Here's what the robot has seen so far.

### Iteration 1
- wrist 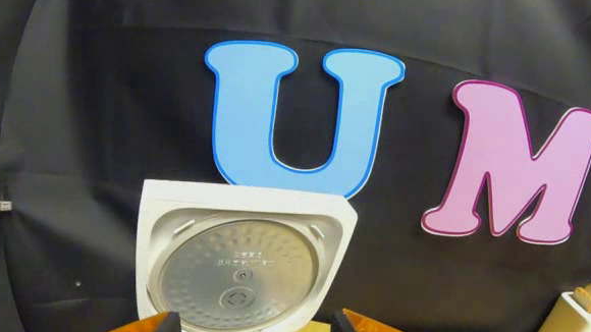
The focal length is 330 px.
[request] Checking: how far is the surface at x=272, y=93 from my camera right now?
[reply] about 53.3cm
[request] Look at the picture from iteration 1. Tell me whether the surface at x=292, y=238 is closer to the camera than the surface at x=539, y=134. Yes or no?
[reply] yes

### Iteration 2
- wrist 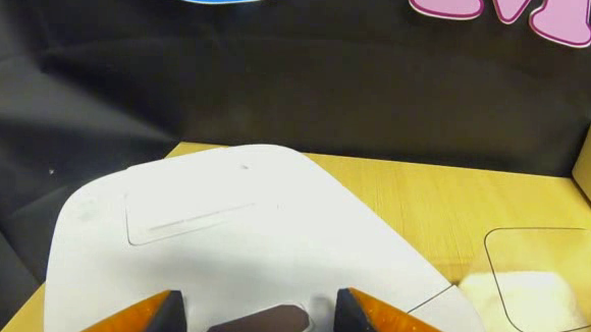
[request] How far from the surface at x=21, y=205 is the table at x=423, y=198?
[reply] about 89.2cm
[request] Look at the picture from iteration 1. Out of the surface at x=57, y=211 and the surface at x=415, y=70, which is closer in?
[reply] the surface at x=415, y=70
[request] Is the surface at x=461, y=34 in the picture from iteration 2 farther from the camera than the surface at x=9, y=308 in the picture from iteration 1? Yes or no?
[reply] no
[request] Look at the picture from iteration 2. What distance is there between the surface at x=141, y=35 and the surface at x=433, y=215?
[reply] about 62.1cm
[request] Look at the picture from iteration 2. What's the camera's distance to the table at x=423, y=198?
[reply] about 58.3cm
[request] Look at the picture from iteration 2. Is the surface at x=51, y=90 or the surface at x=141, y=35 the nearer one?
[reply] the surface at x=141, y=35
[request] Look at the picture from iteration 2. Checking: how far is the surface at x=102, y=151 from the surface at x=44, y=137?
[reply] about 14.9cm
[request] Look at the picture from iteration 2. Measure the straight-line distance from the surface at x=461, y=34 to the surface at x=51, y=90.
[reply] about 78.6cm
